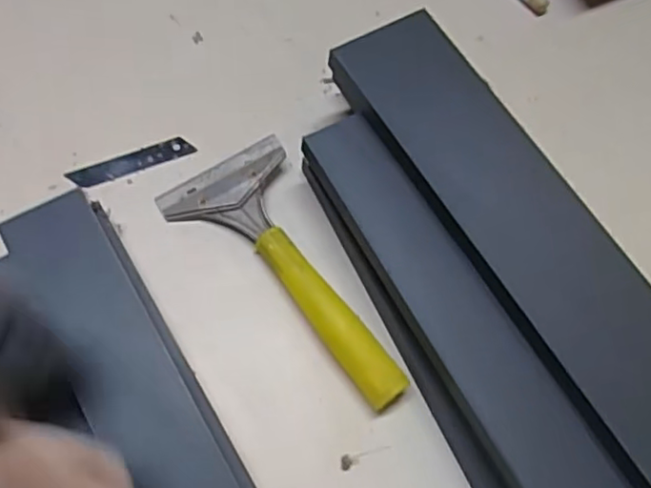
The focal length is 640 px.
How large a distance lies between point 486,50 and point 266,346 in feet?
1.03

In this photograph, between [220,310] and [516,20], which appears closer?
[220,310]

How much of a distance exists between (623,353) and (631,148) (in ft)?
0.64

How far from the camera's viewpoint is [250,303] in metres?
0.43

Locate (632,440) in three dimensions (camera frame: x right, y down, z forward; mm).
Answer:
(184, 118, 388)

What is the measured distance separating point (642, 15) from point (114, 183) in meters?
0.47

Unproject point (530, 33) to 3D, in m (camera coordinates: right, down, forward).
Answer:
(0.174, -0.179, 0.560)

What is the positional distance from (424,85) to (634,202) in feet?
0.63

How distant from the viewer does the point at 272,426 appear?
0.41m

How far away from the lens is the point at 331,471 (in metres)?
0.40

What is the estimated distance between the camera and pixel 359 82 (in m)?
0.44

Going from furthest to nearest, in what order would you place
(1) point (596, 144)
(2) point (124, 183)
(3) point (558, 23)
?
(3) point (558, 23) → (1) point (596, 144) → (2) point (124, 183)

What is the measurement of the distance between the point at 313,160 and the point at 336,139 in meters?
0.02

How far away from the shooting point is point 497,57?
1.786ft

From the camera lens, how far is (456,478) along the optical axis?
0.41 meters

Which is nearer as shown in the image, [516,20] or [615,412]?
[615,412]

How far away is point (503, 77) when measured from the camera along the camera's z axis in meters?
0.54

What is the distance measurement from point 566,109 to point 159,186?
32.9cm

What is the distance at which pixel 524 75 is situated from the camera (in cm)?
53.7

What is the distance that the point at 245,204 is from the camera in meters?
0.46

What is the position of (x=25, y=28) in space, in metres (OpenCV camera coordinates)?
(-0.251, -0.180, 0.524)

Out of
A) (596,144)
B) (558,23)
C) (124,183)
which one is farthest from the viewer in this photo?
(558,23)
